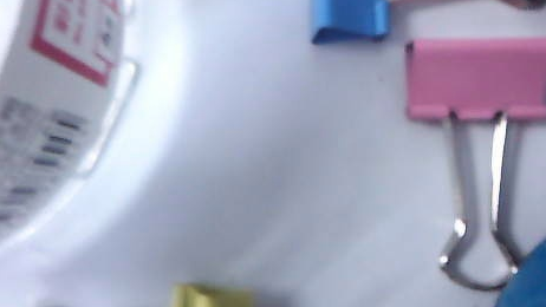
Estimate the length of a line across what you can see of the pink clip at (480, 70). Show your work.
True span ≈ 1.6 cm
Edge pixels: (480, 38), (481, 119)
Span in the image = sqrt((481 - 480)^2 + (119 - 38)^2) = 81 px
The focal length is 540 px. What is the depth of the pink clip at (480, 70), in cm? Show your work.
Depth = focal length * true span / span in the image = 540 * 1.6 / 81 = 10.7 cm
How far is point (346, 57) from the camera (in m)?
0.11
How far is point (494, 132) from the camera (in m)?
0.11
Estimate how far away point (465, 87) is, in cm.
10.5
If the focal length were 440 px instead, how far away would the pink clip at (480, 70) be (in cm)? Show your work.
Depth = focal length * true span / span in the image = 440 * 1.6 / 81 = 8.7 cm
